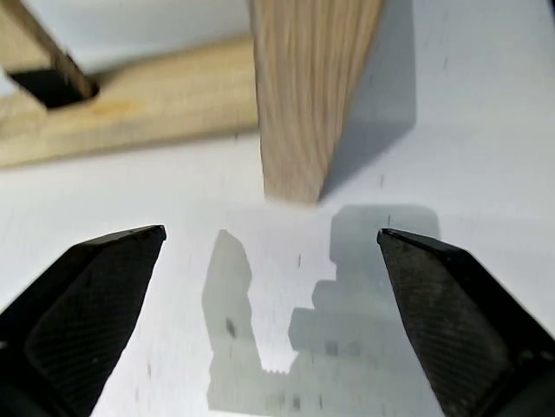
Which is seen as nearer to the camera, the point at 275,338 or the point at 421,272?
the point at 421,272

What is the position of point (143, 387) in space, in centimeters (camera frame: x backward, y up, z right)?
(-11.6, -7.3, -6.0)

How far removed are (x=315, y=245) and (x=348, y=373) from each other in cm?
5.6

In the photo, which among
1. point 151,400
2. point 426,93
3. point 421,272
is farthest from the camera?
point 426,93

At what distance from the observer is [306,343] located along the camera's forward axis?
0.379ft

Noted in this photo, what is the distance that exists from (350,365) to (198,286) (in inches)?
3.07

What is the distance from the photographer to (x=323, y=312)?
11.9cm

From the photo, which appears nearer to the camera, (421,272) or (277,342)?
(421,272)

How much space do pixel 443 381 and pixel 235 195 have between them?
11.4 centimetres

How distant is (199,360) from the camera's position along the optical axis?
0.118 m

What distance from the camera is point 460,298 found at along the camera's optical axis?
59 mm

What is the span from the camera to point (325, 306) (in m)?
0.120

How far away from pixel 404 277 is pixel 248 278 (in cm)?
7.1

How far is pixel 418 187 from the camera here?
131 millimetres

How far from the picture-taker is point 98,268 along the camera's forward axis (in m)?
0.066

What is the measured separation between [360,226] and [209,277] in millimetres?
79

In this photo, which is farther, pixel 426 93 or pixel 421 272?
pixel 426 93

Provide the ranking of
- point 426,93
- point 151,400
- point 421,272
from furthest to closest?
point 426,93, point 151,400, point 421,272

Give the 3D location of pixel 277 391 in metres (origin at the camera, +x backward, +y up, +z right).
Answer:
(-0.111, -0.071, -0.001)

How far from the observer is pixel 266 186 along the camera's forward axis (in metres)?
0.133

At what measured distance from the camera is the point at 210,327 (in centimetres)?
12.2

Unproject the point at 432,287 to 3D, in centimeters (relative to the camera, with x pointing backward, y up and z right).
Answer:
(-6.8, -1.7, 4.0)
